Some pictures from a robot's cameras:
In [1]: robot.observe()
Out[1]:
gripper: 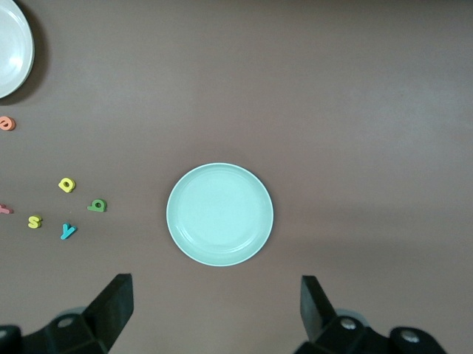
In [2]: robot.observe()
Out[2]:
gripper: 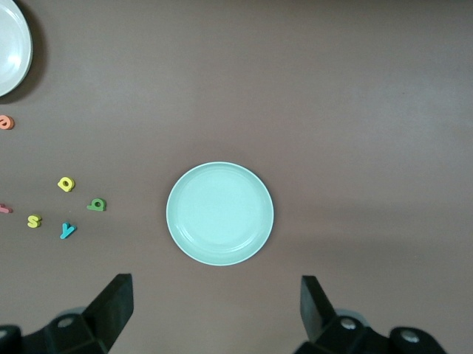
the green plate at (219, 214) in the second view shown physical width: 19.9 cm
